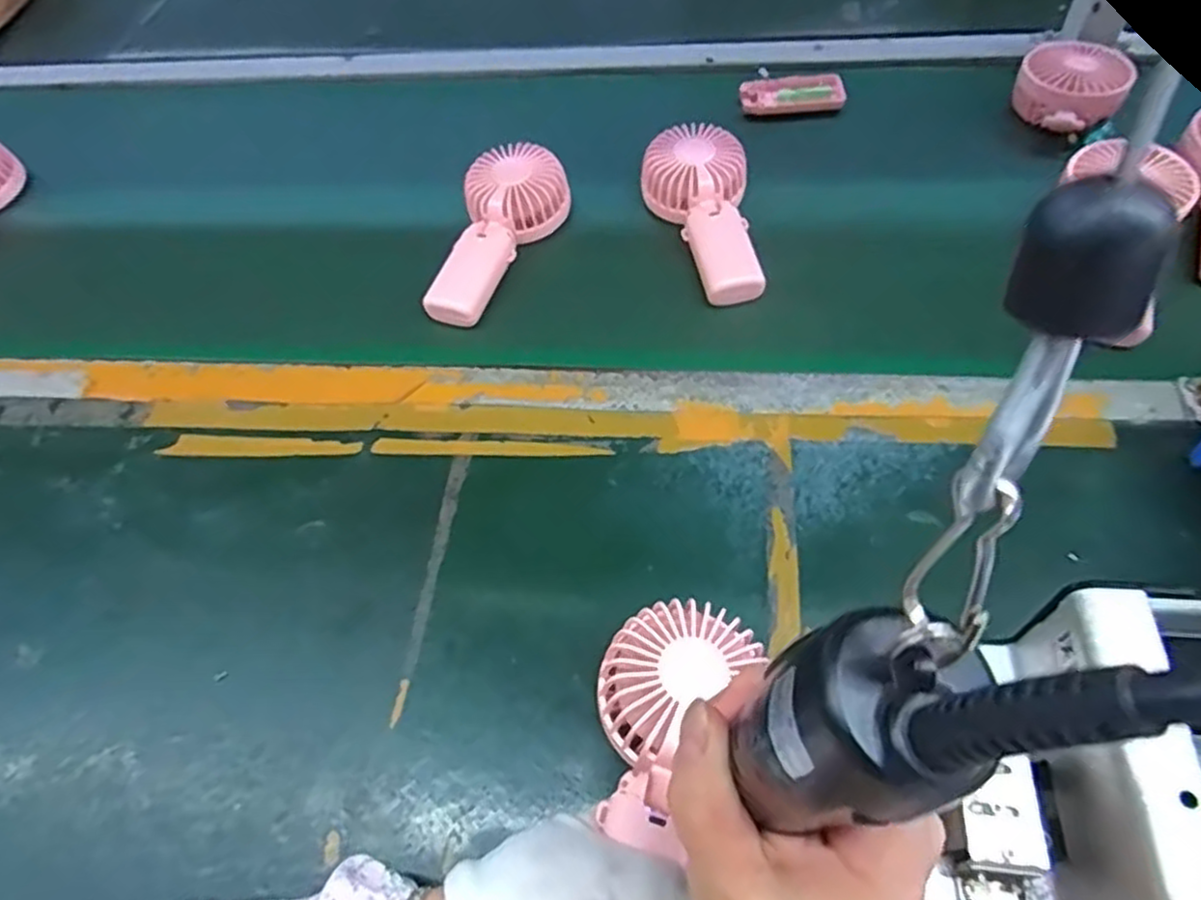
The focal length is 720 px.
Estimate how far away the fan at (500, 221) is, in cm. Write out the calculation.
Edges: (532, 142), (469, 327)
Real span ≈ 16.1 cm
Apparent span = √((532 − 469)² + (327 − 142)²) = 195 px
Distance from the camera = focal length × real span / apparent span = 720 × 16.1 / 195 = 59.4 cm
